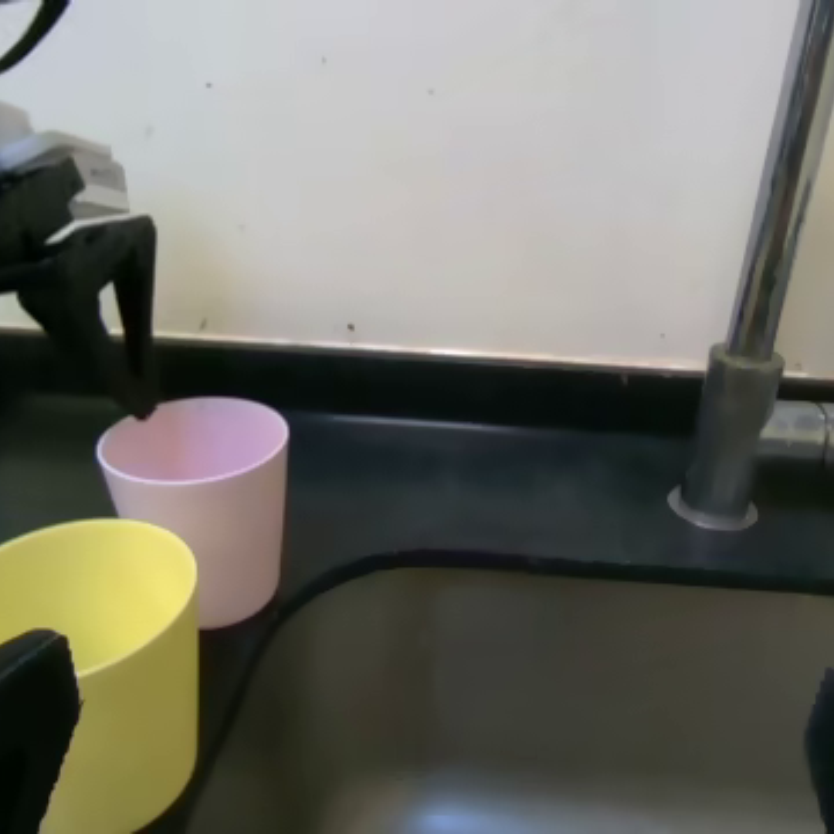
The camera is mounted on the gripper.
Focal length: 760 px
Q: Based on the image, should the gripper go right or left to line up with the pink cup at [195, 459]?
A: left
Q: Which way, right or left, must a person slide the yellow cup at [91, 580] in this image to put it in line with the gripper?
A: right
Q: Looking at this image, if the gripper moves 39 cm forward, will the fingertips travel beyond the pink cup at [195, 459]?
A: Yes
